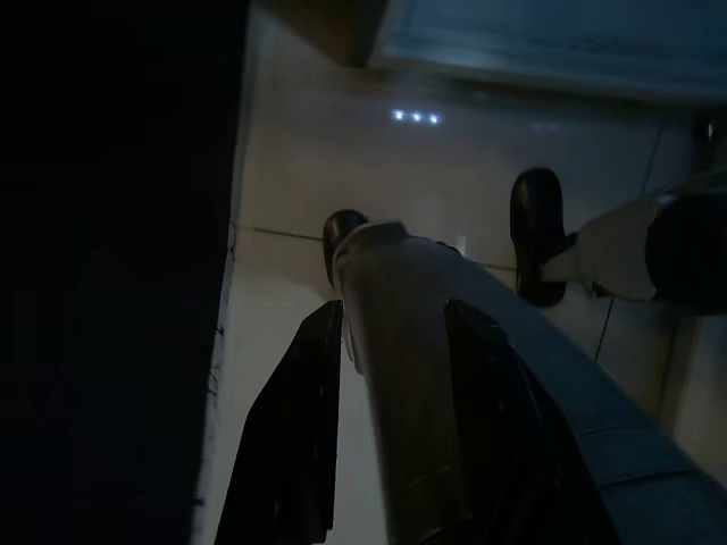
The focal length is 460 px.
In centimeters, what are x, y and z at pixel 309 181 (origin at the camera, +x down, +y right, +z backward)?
(-11.9, -7.6, -60.8)

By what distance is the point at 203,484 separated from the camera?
64.1 cm

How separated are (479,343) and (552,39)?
1.706 feet

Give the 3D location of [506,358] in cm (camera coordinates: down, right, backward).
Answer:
(1.6, 2.6, -8.7)

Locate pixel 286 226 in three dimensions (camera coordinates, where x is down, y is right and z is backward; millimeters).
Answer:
(-59, -107, -612)

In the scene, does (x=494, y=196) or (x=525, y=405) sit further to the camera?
(x=494, y=196)

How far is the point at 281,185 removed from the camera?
1.984 feet

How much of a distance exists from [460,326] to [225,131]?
1.851ft

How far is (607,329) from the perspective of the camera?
2.206 ft

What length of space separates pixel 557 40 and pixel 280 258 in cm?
41.6

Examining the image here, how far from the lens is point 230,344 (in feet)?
2.011

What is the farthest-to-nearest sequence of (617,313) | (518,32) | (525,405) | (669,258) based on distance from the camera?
(617,313), (518,32), (669,258), (525,405)

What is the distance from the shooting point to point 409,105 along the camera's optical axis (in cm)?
60.5

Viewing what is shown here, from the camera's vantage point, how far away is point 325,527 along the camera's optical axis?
0.079 metres

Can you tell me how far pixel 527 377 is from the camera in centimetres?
8.4

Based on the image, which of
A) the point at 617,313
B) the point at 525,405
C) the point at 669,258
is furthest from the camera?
the point at 617,313

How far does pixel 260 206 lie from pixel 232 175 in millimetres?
53

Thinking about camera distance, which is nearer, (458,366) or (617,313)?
(458,366)

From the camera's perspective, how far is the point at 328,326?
10.0 cm

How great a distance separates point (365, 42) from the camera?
50.4cm

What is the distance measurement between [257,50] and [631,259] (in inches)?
19.31

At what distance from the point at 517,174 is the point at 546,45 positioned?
0.172m

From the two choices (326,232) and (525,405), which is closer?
(525,405)
